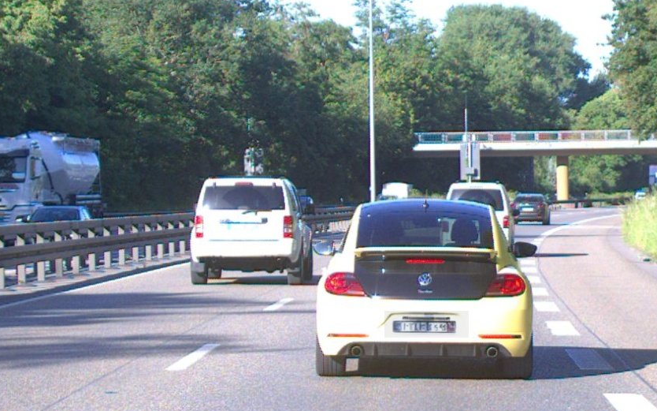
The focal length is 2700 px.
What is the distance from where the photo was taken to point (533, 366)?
21067mm

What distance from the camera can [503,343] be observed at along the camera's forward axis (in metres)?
20.4

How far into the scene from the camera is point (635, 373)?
2266cm

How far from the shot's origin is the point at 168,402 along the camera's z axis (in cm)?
1890

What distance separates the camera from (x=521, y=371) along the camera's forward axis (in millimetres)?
20668

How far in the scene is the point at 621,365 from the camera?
23.8m

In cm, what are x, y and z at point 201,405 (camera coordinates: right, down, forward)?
(-89, 139, 1886)

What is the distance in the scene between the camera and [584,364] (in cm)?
2367

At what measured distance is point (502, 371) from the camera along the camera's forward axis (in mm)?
20503

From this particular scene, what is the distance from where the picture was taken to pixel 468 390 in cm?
2064
